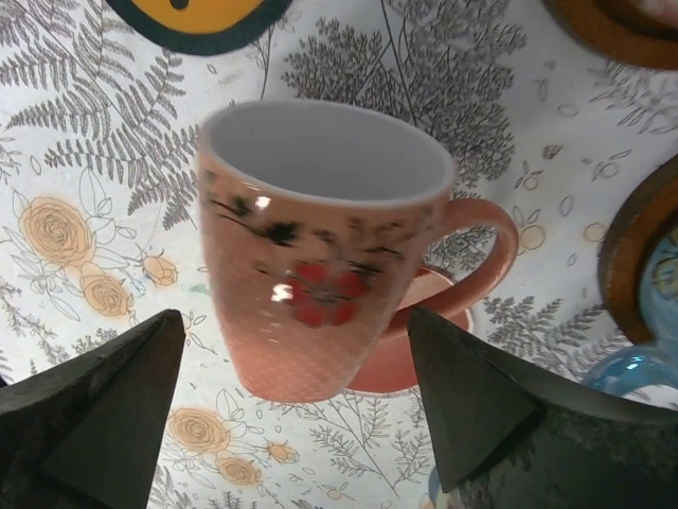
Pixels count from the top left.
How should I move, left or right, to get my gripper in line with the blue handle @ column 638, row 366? right
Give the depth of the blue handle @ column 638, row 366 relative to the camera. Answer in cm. 17.3
